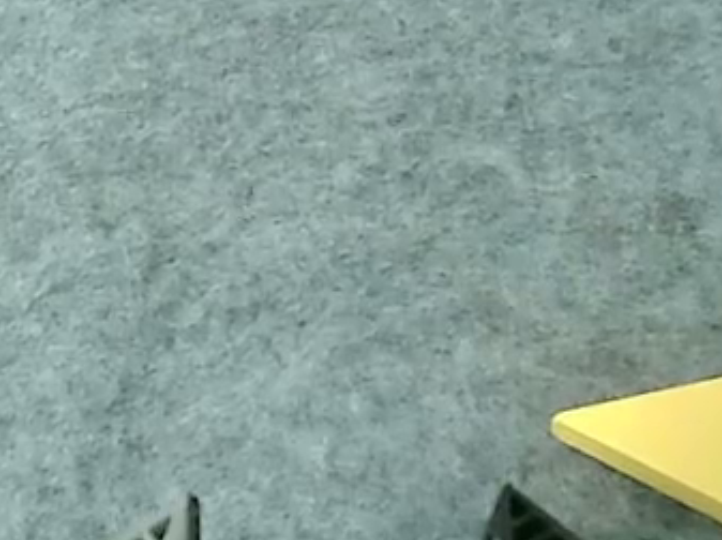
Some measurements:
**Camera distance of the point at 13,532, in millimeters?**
Roughly 202 millimeters

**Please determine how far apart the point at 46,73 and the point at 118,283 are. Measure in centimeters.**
Roughly 8.9 centimeters

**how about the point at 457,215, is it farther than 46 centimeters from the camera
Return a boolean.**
False

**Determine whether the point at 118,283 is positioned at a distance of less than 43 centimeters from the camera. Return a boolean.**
True

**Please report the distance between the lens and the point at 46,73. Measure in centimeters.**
Roughly 29.0 centimeters

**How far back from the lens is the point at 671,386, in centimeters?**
Roughly 19.3 centimeters

